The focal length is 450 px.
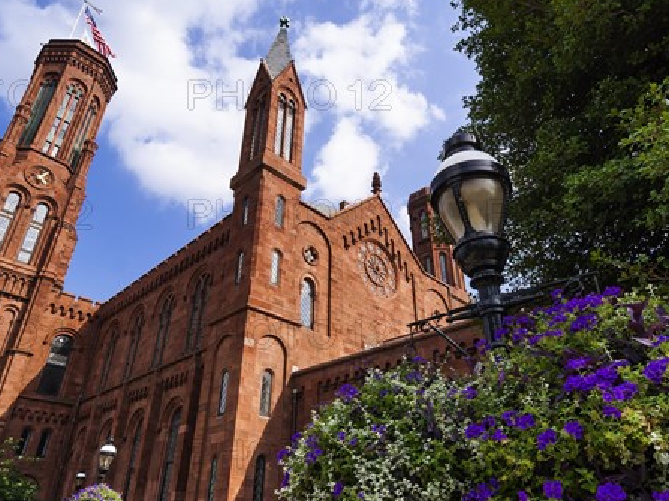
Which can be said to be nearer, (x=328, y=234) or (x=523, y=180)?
(x=523, y=180)

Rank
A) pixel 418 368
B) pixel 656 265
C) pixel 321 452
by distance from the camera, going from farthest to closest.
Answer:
1. pixel 656 265
2. pixel 418 368
3. pixel 321 452

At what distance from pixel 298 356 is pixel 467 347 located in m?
6.84

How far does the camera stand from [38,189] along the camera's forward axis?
1298 inches

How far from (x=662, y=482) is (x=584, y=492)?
0.34 m

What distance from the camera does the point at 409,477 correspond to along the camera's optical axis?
2811 mm

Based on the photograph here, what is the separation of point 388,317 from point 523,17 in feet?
52.7

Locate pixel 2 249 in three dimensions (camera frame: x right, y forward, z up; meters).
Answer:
(-22.07, 30.09, 0.07)

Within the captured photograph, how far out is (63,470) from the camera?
25.4 metres

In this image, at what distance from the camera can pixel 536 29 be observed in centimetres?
700

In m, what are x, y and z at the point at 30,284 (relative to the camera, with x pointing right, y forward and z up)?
(-19.97, 29.74, -2.29)

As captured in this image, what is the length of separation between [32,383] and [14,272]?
7.37 m

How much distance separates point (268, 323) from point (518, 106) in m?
11.0

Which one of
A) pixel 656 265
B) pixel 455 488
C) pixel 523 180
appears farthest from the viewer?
pixel 523 180

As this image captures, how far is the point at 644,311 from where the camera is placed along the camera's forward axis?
10.00 feet

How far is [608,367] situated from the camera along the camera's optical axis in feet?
7.80

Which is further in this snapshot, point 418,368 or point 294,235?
point 294,235

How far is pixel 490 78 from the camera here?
28.6 ft

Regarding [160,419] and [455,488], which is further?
[160,419]

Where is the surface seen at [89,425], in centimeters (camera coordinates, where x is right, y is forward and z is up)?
(-1329, 2442, -951)

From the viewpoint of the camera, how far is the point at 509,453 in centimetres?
231

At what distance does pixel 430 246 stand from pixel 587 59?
23.0 metres

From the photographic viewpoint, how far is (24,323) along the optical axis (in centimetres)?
2801
